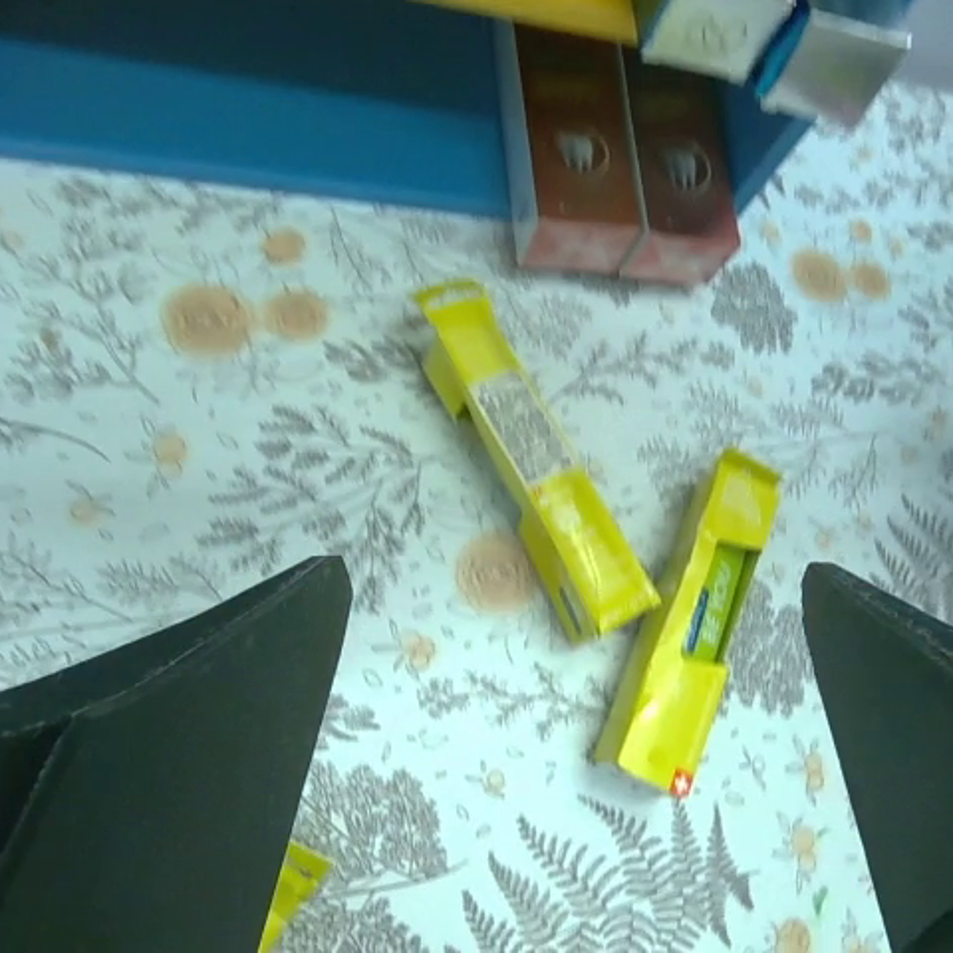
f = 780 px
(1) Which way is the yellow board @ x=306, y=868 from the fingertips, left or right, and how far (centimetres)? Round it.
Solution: 11 centimetres to the left
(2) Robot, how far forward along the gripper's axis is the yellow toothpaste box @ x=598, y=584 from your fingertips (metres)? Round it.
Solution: 0.10 metres
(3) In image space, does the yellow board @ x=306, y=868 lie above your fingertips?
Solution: no
